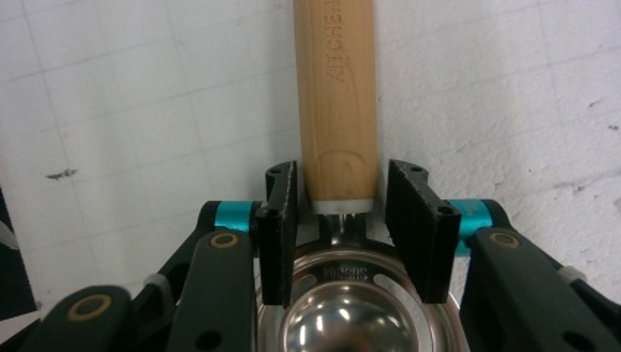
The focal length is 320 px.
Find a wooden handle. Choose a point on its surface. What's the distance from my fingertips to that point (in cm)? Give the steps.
Where the fingertips would meet: pixel (335, 194), depth ≈ 11.2 cm
Wooden handle: pixel (334, 40), depth ≈ 8.9 cm
Ahead = object depth − fingertip depth = 8.9 − 11.2 = -2.3 cm
Right of the fingertips ≈ -0.2 cm
Down from the fingertips ≈ -4.4 cm
Total distance = √(ahead² + right² + down²) = √((-2.3)² + (-0.2)² + (-4.4)²) = 5.0 cm
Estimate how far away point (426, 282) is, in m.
0.070
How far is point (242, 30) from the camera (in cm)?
10.5
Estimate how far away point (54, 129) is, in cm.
11.1
